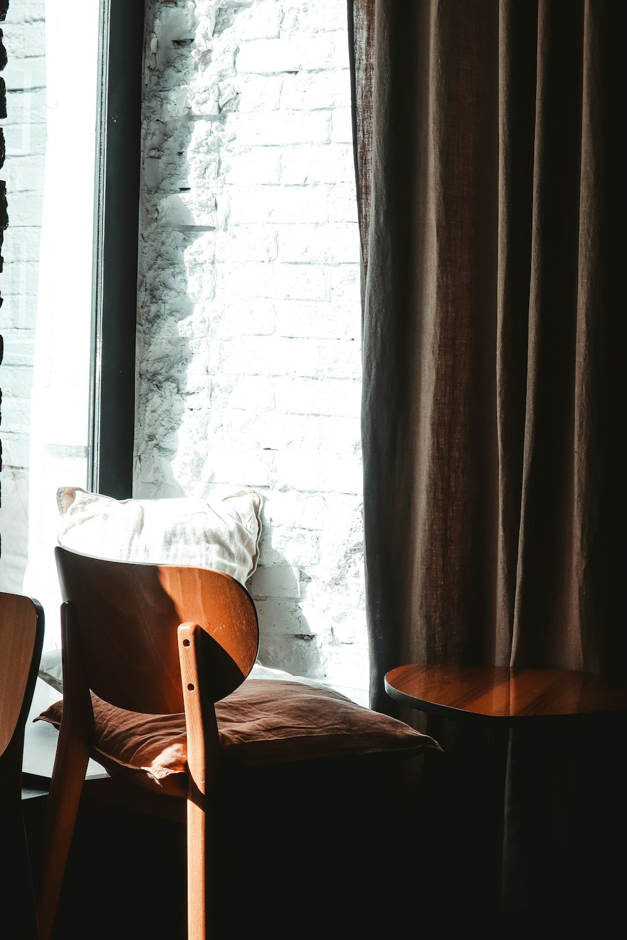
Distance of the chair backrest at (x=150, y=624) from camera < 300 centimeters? Yep.
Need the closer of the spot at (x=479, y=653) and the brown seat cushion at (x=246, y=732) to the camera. Should be the brown seat cushion at (x=246, y=732).
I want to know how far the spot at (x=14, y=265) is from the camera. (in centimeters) Maybe 245.6 centimeters.
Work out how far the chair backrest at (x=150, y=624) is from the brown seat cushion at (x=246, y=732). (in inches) That's roughly 8.7 inches.
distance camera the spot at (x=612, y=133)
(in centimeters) Roughly 215.9 centimeters.
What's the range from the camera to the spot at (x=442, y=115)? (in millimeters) Estimated at 2312 millimeters.
